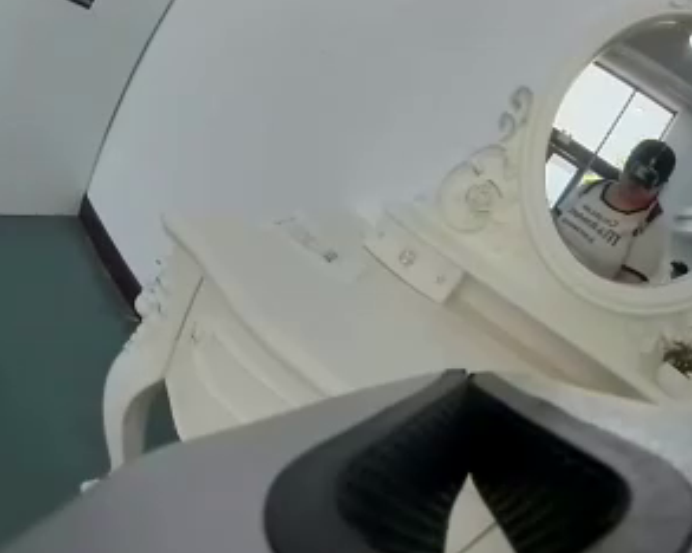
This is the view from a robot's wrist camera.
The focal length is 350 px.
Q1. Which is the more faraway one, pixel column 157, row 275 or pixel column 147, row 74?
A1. pixel column 147, row 74

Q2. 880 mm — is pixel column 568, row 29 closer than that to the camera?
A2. yes

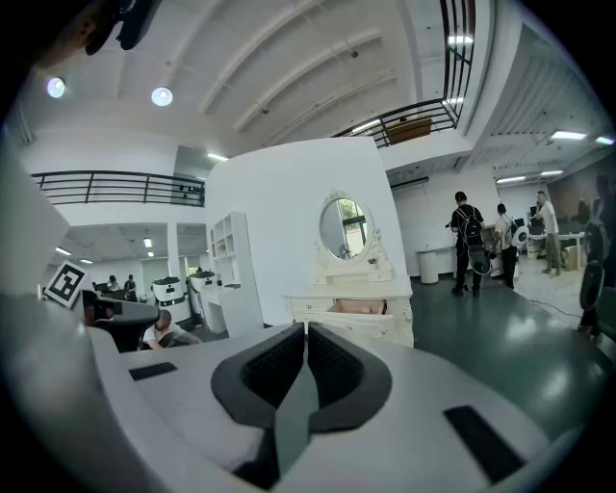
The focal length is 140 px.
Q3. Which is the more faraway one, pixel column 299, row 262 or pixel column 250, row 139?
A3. pixel column 250, row 139

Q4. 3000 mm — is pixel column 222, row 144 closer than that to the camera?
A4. no

